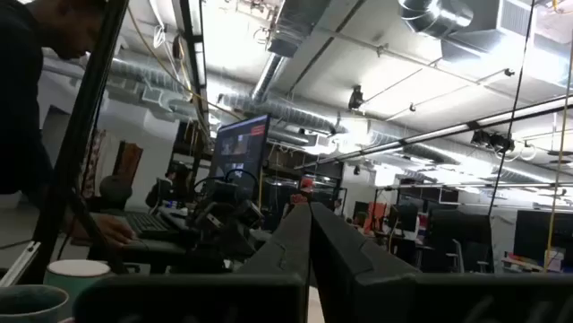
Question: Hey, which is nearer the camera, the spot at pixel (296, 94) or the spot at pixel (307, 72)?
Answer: The spot at pixel (307, 72)

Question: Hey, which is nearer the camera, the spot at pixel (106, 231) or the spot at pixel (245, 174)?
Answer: The spot at pixel (106, 231)

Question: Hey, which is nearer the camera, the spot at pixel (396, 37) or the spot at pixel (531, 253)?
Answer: The spot at pixel (531, 253)

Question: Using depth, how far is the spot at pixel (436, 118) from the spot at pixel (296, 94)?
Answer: 2.28m

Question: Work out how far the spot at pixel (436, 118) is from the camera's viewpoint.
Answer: 4.62m

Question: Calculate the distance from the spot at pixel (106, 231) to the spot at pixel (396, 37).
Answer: 3.21m

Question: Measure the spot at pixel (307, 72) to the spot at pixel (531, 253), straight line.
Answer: 3.18m

